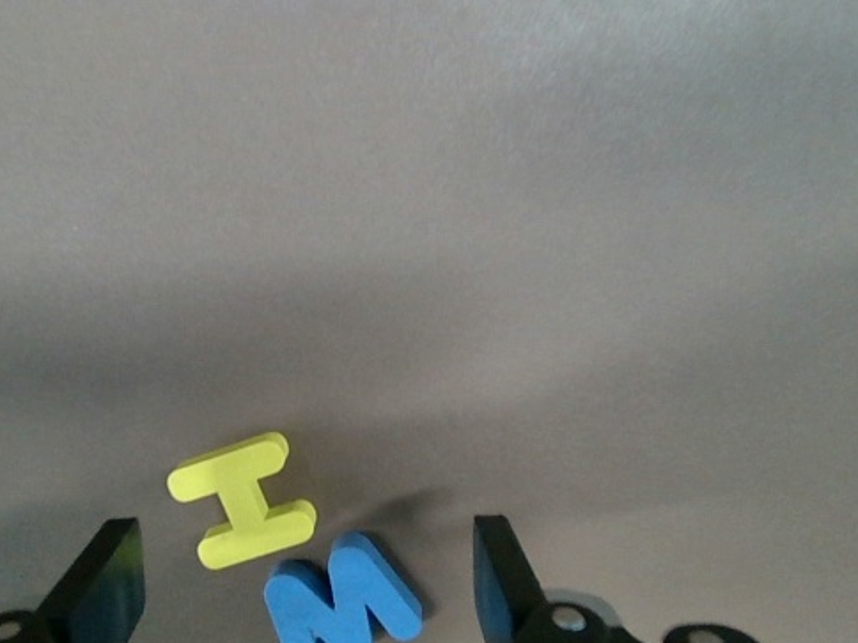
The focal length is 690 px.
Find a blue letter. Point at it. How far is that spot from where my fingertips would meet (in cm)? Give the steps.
Where the fingertips would meet: at (308, 535), depth: about 16.4 cm
Blue letter: at (311, 610), depth: about 18.0 cm
Forward = object depth - fingertip depth = 18.0 - 16.4 = 1.6 cm
Right of the fingertips: about 0.0 cm
Down from the fingertips: about 2.6 cm
Straight-line distance = sqrt(forward^2 + right^2 + down^2) = sqrt(1.6^2 + 0.0^2 + 2.6^2) = 3.1 cm
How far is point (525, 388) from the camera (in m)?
0.175
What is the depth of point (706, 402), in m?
0.173
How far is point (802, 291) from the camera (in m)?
0.167
